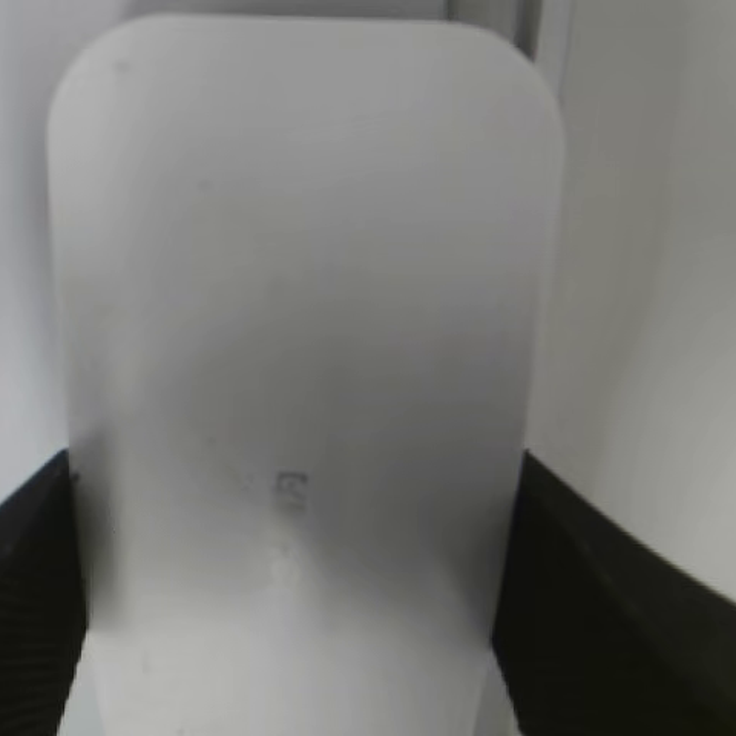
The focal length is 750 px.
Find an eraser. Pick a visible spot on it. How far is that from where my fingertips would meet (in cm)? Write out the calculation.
Where the fingertips would meet: pixel (286, 497), depth ≈ 12.1 cm
Eraser: pixel (305, 293), depth ≈ 9.1 cm
Ahead = object depth - fingertip depth = 9.1 - 12.1 = -3.0 cm
Right of the fingertips ≈ 0.3 cm
Down from the fingertips ≈ -3.1 cm
Distance = √(ahead² + right² + down²) = √((-3.0)² + 0.3² + (-3.1)²) = 4.3 cm
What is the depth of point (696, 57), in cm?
12.7
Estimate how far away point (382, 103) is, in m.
0.084
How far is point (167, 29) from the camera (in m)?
0.083
